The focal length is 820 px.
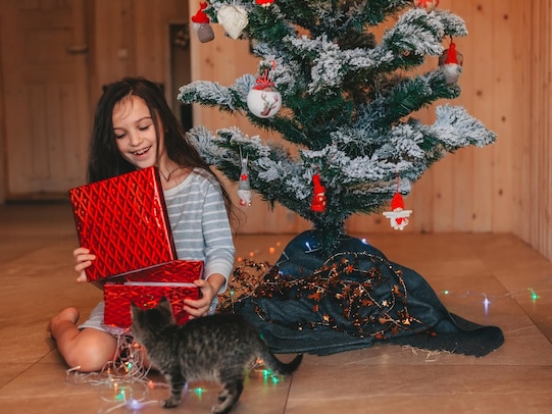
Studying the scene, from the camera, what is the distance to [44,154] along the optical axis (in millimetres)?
6532

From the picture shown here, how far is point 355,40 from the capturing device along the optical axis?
2494mm

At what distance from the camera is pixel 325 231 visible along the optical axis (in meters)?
2.54

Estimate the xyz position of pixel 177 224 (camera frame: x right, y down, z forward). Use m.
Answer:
(-0.27, 0.05, 2.25)

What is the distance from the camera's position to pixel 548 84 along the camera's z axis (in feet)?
11.8

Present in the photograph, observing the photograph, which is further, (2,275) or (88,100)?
(88,100)

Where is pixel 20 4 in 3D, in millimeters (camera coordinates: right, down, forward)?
(-1992, -1582, 6381)

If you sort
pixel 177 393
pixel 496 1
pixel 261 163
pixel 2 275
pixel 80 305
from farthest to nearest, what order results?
pixel 496 1 → pixel 2 275 → pixel 80 305 → pixel 261 163 → pixel 177 393

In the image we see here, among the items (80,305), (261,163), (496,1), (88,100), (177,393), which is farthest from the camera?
(88,100)

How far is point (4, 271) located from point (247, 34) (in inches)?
70.0

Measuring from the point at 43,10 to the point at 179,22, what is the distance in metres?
1.09

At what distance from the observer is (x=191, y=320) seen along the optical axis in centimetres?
184

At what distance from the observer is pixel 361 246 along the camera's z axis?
2.52 metres

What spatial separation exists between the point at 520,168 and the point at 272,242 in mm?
1322

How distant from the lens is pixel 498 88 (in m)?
4.31

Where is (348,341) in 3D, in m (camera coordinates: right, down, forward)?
(0.20, 0.37, 2.27)

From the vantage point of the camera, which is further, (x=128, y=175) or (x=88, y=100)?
(x=88, y=100)

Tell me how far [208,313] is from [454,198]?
2.56 meters

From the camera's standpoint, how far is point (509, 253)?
3783 millimetres

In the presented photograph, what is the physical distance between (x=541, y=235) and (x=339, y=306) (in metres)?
1.67

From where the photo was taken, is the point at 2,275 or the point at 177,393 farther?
the point at 2,275

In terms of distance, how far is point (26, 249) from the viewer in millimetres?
4131

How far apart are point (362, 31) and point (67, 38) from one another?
450 centimetres
